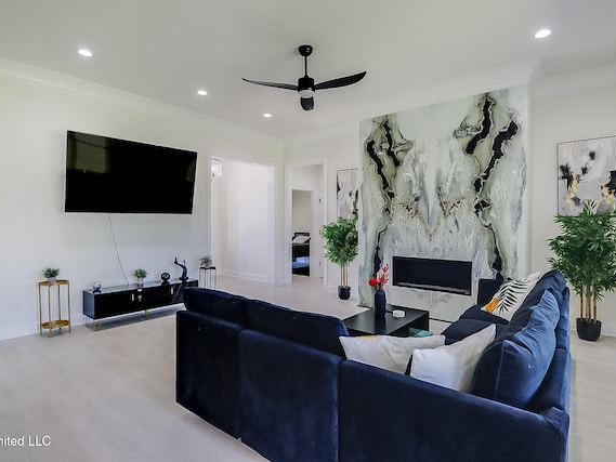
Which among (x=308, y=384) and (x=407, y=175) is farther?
(x=407, y=175)

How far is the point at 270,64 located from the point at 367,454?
12.8ft

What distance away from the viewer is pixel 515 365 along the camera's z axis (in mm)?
1219

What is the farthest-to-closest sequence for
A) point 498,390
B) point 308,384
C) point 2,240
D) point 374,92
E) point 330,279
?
1. point 330,279
2. point 374,92
3. point 2,240
4. point 308,384
5. point 498,390

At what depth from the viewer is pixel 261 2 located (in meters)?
2.89

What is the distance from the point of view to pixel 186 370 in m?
2.35

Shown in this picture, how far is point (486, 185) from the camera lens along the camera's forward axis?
4.59 metres

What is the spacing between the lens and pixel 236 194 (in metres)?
8.56

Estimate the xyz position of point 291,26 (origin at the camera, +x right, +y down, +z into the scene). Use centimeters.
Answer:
(-15, -190, 324)

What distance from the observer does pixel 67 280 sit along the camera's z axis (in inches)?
173

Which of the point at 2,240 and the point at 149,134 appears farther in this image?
the point at 149,134

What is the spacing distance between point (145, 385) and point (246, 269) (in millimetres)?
5536

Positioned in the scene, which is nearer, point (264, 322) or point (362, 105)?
point (264, 322)

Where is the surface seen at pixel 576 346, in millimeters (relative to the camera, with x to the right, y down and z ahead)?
(2989, 1292, 3936)

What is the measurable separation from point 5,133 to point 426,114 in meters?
5.33

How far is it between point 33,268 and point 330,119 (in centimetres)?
489

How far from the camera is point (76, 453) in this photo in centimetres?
202

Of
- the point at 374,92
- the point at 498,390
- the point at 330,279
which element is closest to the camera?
the point at 498,390

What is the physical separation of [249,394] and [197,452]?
51 cm

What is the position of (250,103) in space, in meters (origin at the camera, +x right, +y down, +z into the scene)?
(-0.88, -1.94, 5.27)

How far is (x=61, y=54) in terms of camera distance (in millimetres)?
3757

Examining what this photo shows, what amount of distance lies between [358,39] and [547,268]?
12.4 feet

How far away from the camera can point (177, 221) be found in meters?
5.68
